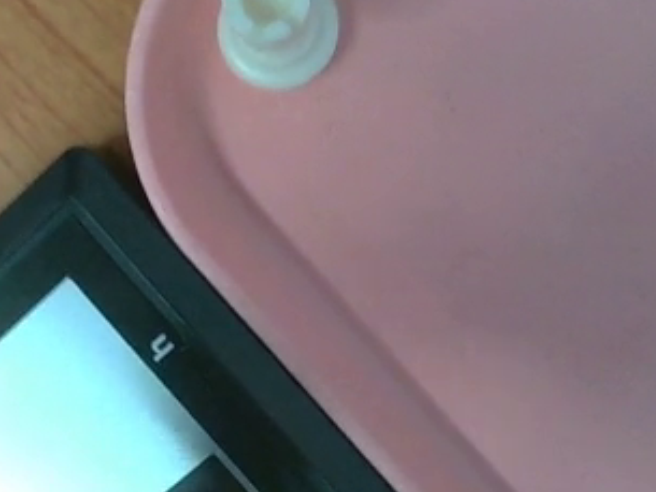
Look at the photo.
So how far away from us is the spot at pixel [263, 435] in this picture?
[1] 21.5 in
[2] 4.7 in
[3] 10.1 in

[2]

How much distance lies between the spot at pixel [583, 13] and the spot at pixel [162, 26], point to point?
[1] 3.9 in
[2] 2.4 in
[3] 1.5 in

[2]

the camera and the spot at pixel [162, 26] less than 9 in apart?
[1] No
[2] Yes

[2]

